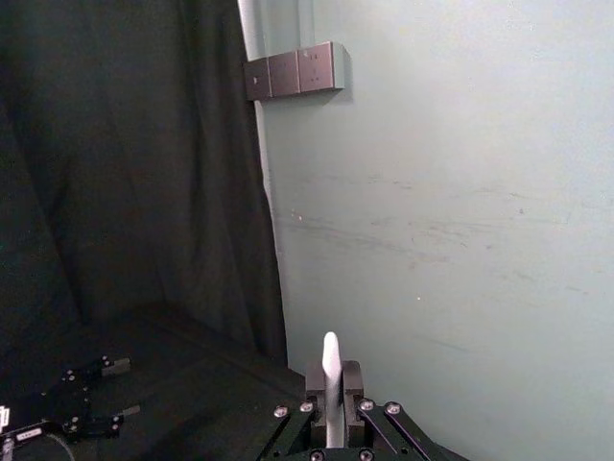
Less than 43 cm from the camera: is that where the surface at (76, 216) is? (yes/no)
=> no
